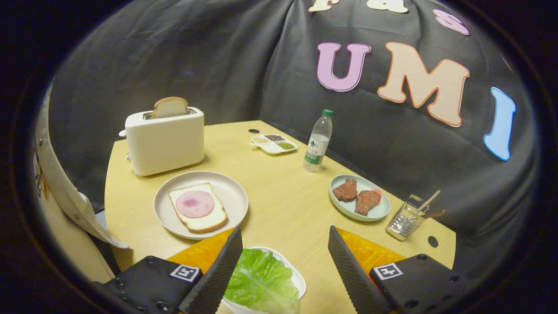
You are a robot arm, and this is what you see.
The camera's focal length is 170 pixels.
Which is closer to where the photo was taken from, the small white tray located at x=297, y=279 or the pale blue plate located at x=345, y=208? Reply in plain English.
The nearer one is the small white tray.
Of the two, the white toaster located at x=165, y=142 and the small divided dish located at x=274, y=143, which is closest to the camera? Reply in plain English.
the white toaster
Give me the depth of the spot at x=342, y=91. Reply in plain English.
The spot at x=342, y=91 sits about 69.0 cm away.
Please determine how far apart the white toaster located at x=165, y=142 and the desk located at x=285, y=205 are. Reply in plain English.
My estimate is 35.2 cm.
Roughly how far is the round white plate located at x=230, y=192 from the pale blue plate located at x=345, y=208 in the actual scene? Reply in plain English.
The distance is about 28.3 cm.
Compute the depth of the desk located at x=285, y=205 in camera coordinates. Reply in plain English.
Its depth is about 40.2 cm.
